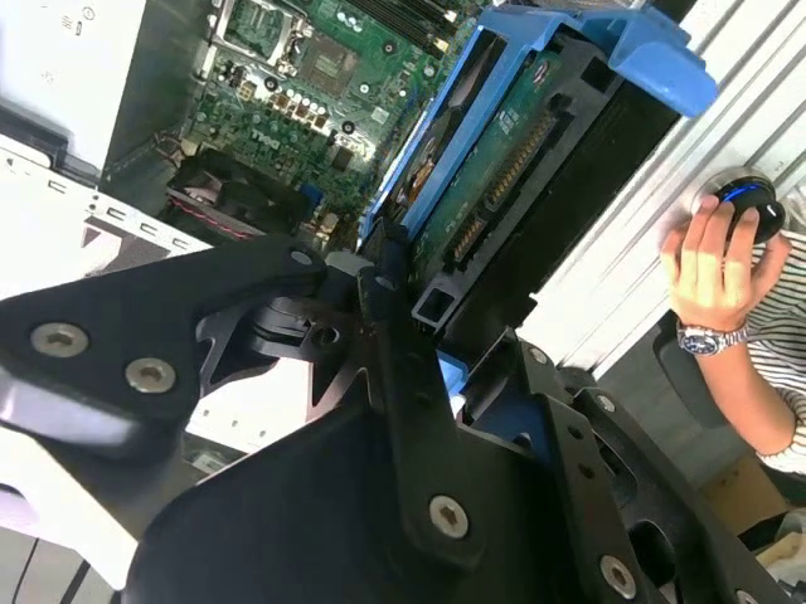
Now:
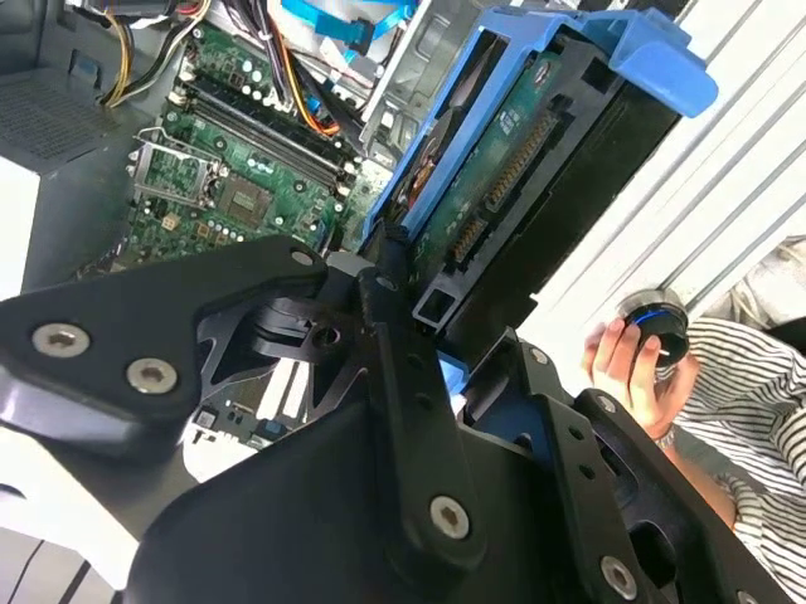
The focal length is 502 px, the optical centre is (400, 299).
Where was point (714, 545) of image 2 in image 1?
on the gripper
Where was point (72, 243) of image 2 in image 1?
[155, 92]
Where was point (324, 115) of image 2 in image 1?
out of view
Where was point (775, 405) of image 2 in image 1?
out of view
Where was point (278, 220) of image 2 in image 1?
[364, 88]
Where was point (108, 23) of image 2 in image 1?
out of view
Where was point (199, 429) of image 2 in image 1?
hidden
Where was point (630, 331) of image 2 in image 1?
[723, 206]
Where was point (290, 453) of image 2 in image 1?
on the gripper
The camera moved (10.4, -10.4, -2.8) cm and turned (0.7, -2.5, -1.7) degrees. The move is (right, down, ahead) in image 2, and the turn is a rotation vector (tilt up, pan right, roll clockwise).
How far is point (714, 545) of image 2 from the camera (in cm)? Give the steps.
In image 1: it moves with the camera, so can't triangulate
Depth ≈ 8.4 cm
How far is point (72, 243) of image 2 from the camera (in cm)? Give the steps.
In image 1: (155, 92)
Lens distortion: small
Corrected for the turn = (155, 92) rotated by (-0.7, 2.5, 1.7) degrees = (189, 96)
Shift in y = 96 − 243 = -147 px
Pixels from centre = 96 − 299 = -203 px
Depth = (focal length × move down − pixels from centre × move ahead) ÷ shift = (502 × (-10.4) − (-203) × (-2.8)) ÷ (-147) = (-5220.8 − 568.4) ÷ (-147) = -5789.2 ÷ (-147) = 39.4 cm
